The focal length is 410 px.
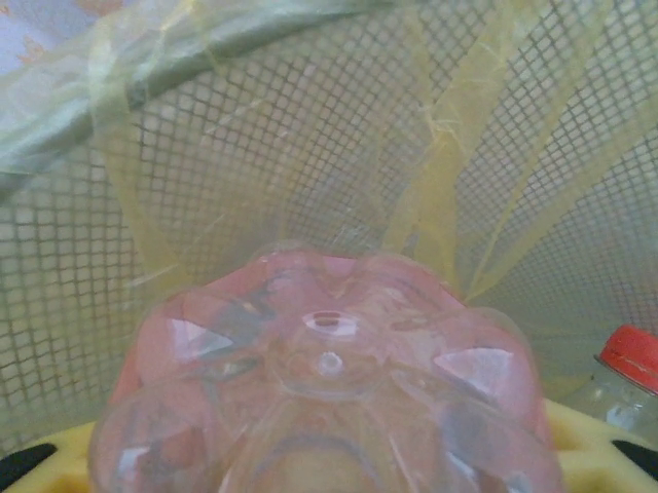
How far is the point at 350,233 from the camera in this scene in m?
0.148

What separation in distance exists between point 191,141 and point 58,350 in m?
0.054

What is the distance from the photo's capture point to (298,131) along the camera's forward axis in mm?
106

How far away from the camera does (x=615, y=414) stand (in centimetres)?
15.7

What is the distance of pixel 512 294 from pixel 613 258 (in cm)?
4.6

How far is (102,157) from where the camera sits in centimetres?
8.0

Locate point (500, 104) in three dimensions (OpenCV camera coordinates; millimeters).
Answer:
(48, -39, 110)

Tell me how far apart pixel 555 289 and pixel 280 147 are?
13.6 centimetres

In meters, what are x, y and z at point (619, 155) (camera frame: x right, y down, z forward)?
(0.087, -0.027, 0.118)

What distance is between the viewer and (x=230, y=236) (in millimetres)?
116

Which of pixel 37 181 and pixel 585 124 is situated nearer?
pixel 37 181

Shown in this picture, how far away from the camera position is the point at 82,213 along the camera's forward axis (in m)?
0.081

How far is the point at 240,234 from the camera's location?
118 mm

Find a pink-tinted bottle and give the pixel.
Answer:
(329,380)

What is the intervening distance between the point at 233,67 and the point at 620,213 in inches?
5.10

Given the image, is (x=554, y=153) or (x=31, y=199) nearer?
(x=31, y=199)

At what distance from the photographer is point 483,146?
0.122 metres

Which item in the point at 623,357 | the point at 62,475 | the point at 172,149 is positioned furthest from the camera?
the point at 623,357
